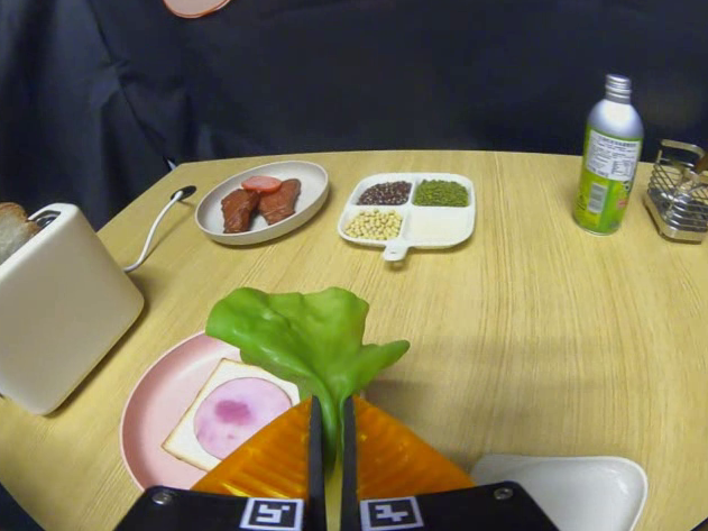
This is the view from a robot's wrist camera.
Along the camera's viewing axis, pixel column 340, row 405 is thirteen centimetres out.
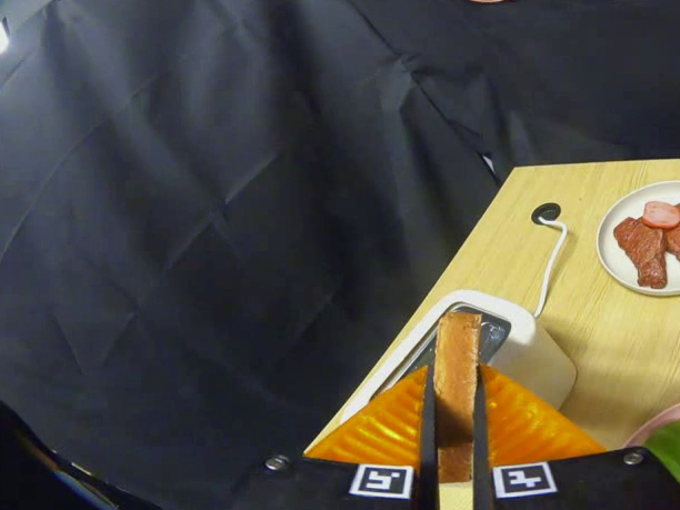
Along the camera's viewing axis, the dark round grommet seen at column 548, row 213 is fifty-four centimetres out.
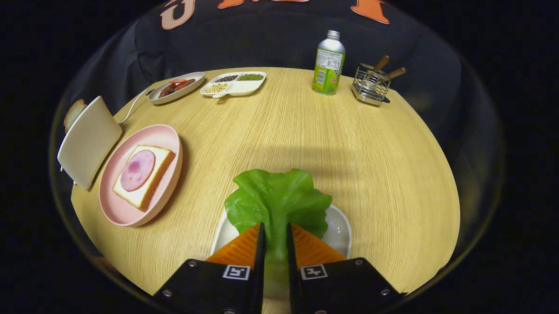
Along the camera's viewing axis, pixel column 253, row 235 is eleven centimetres out.
